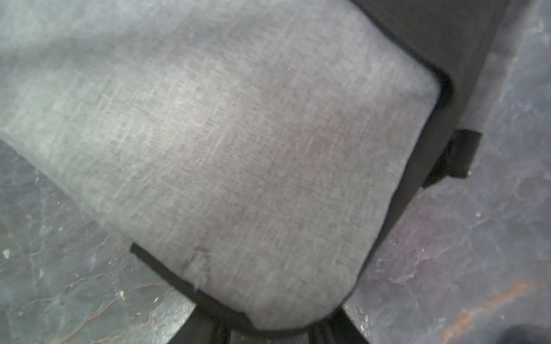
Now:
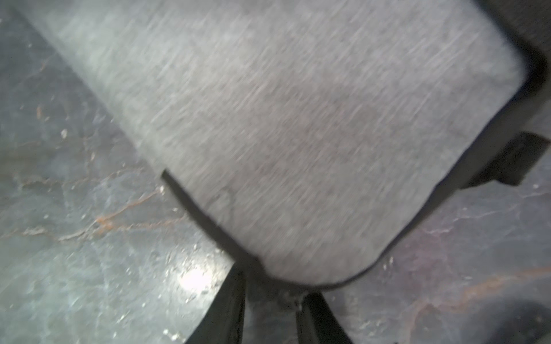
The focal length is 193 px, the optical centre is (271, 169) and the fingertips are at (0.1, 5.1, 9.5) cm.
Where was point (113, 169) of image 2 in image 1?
[65, 283]
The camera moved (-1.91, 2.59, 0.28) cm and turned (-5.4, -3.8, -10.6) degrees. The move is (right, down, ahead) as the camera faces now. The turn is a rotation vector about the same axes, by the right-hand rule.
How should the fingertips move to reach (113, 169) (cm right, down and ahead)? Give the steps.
In image 1: (65, 283)
Lens distortion: small, but non-square pixels can throw off triangulation
Depth by eye: about 11.1 cm
Right of the camera = (x - centre x) * depth / focal length = (113 - 271) * 11.1 / 193 = -9.1 cm
Down from the camera = (y - centre y) * depth / focal length = (169 - 169) * 11.1 / 193 = 0.0 cm
Offset = (right, down, depth) - fingertips = (-9.1, 0.0, 11.1) - (0.1, 5.1, 9.5) = (-9.2, -5.1, 1.6) cm
Would the fingertips close on that exact spot? no
